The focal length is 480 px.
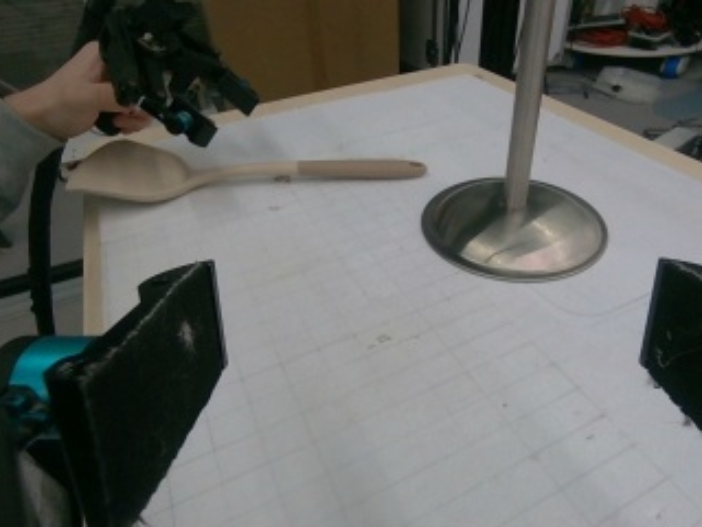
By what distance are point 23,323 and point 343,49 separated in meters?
1.47

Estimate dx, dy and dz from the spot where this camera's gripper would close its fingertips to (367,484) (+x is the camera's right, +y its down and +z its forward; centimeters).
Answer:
(-0.8, 9.9, 11.5)

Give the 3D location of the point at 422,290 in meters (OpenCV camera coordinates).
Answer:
(0.050, 0.019, 0.332)

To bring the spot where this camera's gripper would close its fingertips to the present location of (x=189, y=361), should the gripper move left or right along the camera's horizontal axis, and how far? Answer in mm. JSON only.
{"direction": "left", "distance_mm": 42}

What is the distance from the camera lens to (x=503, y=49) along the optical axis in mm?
1337

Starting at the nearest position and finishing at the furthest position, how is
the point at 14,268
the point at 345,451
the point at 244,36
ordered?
the point at 345,451 < the point at 14,268 < the point at 244,36

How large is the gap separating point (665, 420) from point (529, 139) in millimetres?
199

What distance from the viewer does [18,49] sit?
7.770 ft

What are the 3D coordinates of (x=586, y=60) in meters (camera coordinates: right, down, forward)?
(1.535, -1.321, 2.993)

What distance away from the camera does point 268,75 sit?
1962 millimetres

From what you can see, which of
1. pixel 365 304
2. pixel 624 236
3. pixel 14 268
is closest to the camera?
pixel 365 304

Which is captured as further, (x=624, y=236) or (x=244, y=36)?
(x=244, y=36)

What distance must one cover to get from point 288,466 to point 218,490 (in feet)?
0.11

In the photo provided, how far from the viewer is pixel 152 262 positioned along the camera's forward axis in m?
0.39

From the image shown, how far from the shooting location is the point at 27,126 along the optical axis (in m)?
0.41

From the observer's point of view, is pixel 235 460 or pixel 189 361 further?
pixel 235 460

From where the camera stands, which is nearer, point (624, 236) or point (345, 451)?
point (345, 451)

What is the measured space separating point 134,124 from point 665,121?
8.385 ft

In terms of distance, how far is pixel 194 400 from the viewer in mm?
81

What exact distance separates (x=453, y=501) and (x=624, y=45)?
3398 mm

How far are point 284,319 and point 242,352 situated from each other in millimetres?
36

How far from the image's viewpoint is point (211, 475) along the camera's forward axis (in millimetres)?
239

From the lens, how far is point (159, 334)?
7.1cm

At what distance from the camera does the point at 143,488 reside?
6.6 centimetres

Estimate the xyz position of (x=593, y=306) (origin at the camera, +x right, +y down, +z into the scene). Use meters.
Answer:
(0.159, 0.028, 0.303)

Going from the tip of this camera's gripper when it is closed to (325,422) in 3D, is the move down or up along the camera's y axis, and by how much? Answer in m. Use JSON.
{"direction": "down", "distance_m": 0.079}

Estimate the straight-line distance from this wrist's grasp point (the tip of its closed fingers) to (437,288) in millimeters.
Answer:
225
